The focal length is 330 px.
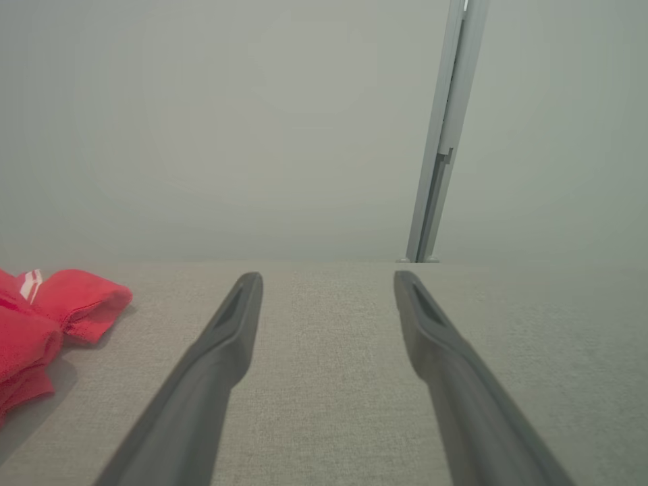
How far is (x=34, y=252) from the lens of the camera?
0.684 metres

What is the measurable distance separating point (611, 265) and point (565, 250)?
16.4 cm

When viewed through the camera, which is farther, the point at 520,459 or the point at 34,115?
the point at 34,115

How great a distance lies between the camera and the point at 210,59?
588mm

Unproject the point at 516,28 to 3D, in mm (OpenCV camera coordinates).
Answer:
(364, -408, 616)

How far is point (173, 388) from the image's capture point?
65mm

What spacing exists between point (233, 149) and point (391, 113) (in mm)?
316

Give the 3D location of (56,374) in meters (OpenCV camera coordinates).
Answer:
(-0.210, 0.103, 0.253)

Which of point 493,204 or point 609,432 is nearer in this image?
point 609,432

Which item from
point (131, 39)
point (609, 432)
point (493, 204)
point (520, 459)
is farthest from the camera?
point (493, 204)

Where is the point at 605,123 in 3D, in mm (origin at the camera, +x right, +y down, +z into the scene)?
(617, -264, 693)

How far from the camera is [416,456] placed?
8.00 inches

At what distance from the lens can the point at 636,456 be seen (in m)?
0.203

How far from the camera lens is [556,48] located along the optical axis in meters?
0.631

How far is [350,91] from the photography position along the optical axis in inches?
25.03

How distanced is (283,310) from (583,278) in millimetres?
435

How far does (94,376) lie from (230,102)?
515mm

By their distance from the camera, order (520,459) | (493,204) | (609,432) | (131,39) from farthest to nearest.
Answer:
1. (493,204)
2. (131,39)
3. (609,432)
4. (520,459)

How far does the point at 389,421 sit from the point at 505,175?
679 millimetres

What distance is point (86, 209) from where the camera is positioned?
2.176 ft

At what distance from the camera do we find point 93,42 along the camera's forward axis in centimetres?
55.6

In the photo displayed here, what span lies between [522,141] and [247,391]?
29.34 inches

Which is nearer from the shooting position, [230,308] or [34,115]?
[230,308]
